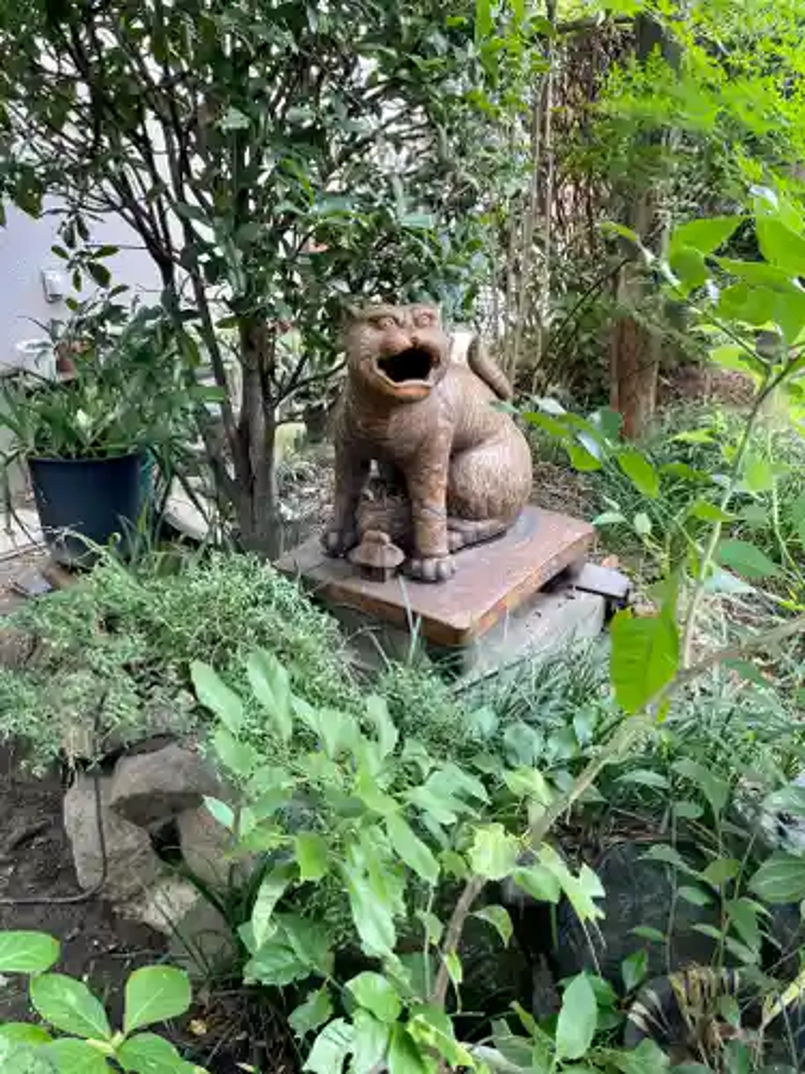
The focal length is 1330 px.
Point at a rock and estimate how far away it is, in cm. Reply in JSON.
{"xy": [116, 843], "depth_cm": 271.6}
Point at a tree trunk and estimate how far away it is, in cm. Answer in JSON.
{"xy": [632, 286], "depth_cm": 425.3}
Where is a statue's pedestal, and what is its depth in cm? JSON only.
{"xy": [466, 602], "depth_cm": 270.8}
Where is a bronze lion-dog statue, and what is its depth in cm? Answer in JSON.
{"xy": [421, 445], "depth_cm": 267.2}
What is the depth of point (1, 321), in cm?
446.0
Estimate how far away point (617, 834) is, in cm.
239.3
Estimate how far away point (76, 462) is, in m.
3.047
